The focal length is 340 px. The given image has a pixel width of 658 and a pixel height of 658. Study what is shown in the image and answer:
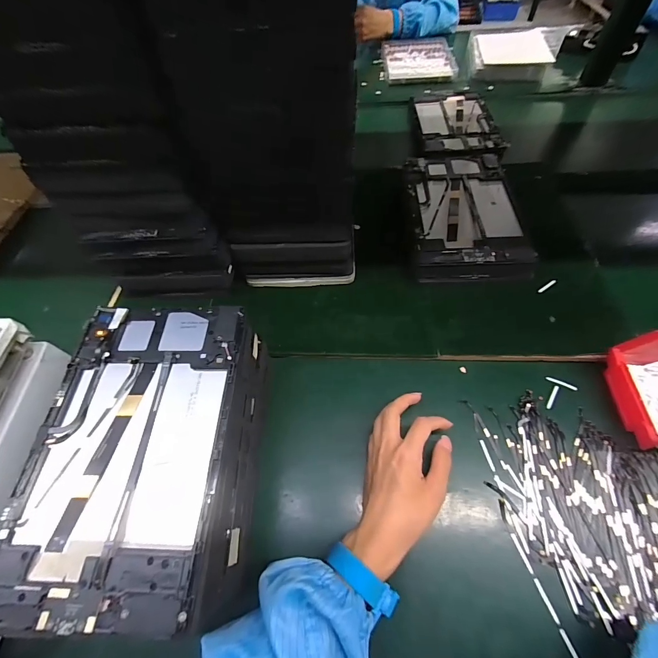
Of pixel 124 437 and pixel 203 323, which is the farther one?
pixel 203 323

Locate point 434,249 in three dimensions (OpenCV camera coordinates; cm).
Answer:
(14.3, -10.8, 46.1)

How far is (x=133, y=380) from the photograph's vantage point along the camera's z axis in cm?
29.5

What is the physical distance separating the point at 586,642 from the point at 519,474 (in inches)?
5.10

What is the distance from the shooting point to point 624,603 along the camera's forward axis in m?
0.29

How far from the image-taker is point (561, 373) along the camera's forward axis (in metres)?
0.40

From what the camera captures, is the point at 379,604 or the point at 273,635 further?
the point at 379,604

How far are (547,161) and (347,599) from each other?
1.10 meters

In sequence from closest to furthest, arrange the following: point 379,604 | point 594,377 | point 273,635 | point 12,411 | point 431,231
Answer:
point 273,635, point 379,604, point 12,411, point 594,377, point 431,231

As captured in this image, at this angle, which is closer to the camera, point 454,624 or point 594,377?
point 454,624

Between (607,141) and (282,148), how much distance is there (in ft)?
4.21

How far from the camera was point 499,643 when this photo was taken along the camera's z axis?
0.927 ft

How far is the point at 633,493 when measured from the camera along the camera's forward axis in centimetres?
33.4

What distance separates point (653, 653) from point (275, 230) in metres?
0.50

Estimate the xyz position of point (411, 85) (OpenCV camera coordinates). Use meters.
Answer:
(0.208, -0.612, 0.858)

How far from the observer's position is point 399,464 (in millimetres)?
307

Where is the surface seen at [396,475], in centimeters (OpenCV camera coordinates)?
(6.0, 13.1, 30.6)

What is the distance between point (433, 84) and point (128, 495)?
1.03 meters

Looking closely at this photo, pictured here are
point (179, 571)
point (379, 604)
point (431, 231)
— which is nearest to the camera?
point (179, 571)

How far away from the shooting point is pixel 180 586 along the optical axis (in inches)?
8.55

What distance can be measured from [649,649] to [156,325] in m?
0.45

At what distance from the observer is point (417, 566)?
0.31 metres

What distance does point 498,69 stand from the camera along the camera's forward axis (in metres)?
0.87
